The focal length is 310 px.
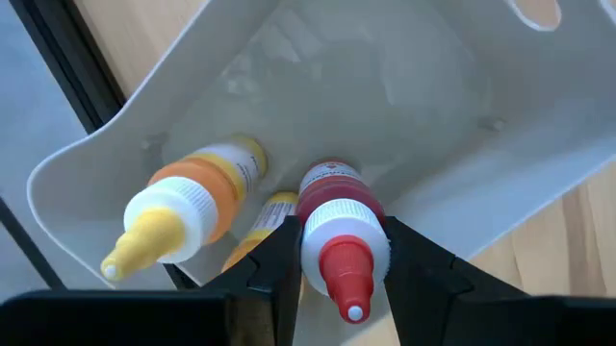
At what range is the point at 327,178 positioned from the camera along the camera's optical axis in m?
0.125

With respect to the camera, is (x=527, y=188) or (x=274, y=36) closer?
(x=527, y=188)

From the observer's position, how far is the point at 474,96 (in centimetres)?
17.1

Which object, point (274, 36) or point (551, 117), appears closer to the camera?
point (551, 117)

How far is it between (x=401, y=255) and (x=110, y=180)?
0.139m

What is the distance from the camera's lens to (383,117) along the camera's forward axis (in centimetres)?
17.9

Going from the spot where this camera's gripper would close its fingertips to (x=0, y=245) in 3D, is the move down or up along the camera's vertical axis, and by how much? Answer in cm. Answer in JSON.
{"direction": "down", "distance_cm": 3.4}

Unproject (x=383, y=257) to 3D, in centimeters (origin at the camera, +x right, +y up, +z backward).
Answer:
(2.1, -2.3, -8.9)

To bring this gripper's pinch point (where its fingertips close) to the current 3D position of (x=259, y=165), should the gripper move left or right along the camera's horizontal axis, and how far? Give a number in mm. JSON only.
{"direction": "left", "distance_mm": 38}

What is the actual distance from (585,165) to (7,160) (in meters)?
0.318

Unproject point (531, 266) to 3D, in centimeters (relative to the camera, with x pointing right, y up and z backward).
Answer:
(14.3, -5.9, -19.9)

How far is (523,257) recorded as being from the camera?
0.198 meters

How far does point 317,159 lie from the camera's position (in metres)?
0.190

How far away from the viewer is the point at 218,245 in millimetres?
192

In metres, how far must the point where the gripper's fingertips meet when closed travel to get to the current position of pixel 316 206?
0.013

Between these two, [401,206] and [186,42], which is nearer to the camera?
[186,42]

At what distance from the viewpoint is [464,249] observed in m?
0.114

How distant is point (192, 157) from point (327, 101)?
86 millimetres

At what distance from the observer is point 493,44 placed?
146mm

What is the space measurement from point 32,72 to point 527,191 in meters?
0.272

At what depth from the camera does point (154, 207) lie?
9.8 centimetres

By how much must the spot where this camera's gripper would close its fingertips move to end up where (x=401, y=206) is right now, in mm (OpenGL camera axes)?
(42, 2, -68)

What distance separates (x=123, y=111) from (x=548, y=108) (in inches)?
7.09

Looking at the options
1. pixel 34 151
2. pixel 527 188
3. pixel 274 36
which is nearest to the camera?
pixel 527 188

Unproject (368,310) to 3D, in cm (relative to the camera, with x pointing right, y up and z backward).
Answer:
(1.3, -3.1, -7.2)

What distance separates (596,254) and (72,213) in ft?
0.950

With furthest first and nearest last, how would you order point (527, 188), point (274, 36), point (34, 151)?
point (34, 151), point (274, 36), point (527, 188)
